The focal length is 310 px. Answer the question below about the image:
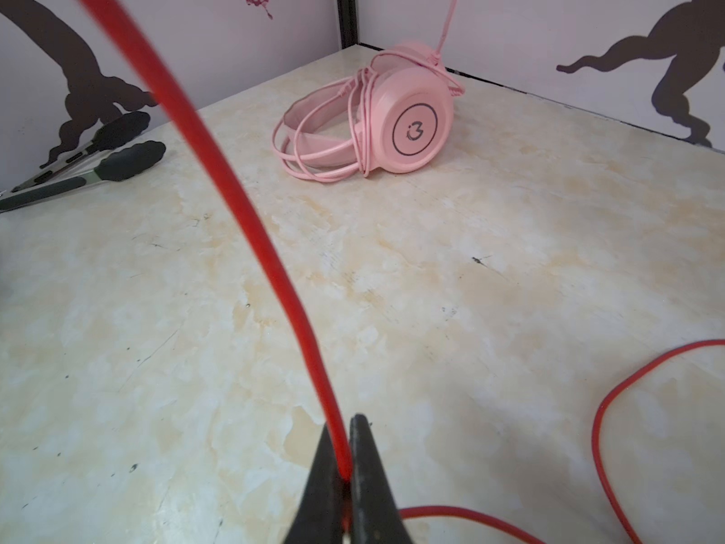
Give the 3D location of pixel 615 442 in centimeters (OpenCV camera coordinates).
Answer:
(14.8, 9.3, 19.2)

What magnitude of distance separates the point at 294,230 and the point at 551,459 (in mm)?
265

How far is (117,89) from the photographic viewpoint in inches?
19.29

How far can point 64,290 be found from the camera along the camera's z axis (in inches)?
11.56

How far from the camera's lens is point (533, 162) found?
354mm

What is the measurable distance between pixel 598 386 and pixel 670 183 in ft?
0.788

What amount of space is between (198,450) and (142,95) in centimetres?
59.2

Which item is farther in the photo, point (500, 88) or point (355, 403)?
point (500, 88)

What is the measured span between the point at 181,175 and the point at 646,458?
1.681ft

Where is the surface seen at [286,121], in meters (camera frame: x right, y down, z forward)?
(-0.096, -0.177, 0.370)

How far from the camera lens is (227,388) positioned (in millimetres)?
225

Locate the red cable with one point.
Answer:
(225, 179)

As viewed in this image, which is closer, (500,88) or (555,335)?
(555,335)

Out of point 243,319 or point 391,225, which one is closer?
point 243,319

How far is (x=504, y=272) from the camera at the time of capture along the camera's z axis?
0.269 m

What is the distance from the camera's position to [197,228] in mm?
332

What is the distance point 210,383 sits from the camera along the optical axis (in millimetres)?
228

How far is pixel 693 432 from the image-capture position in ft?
0.634
